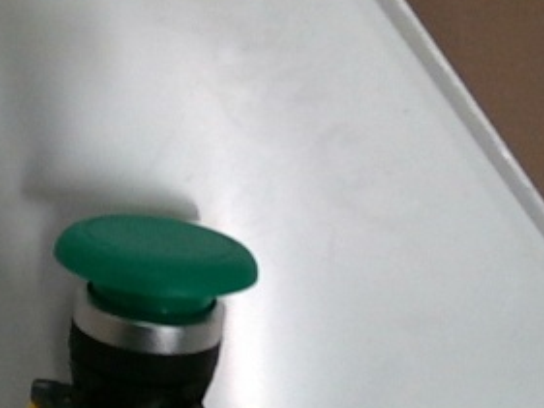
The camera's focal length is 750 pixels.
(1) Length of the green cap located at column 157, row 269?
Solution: 3.8 centimetres
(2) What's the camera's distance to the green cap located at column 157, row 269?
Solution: 13.7 centimetres
